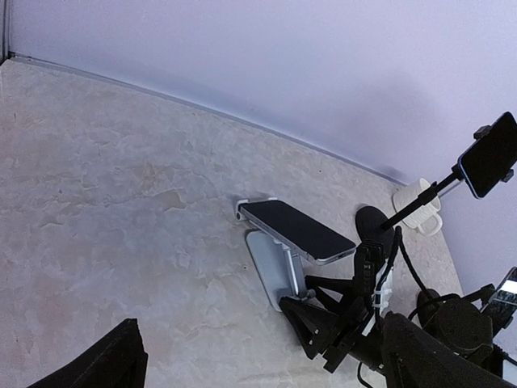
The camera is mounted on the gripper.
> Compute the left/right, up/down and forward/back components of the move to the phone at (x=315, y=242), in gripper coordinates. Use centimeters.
right: 6.8cm, down: 11.4cm and forward: 21.8cm
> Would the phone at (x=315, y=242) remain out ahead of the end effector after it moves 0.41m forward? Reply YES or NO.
NO
